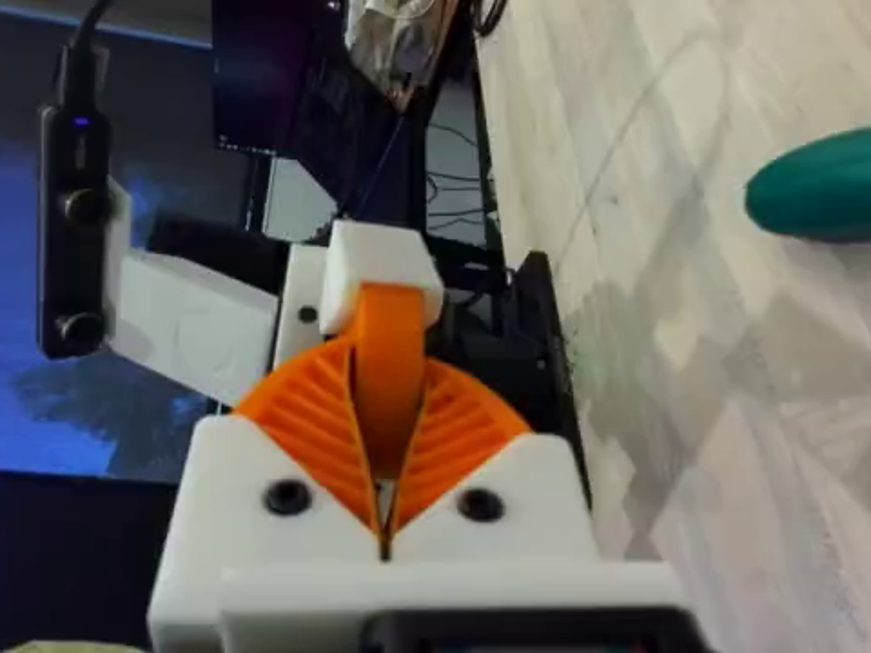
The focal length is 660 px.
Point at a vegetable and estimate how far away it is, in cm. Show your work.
Location: (846, 178)
Edge pixels: (837, 136), (848, 242)
Size in the image = √((848 − 837)² + (242 − 136)²) = 107 px
Physical size ≈ 3.6 cm
Distance from the camera = focal length × physical size / size in the image = 660 × 3.6 / 107 = 22.2 cm
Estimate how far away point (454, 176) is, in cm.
242.2
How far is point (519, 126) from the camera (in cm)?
58.9
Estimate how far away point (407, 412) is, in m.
0.177
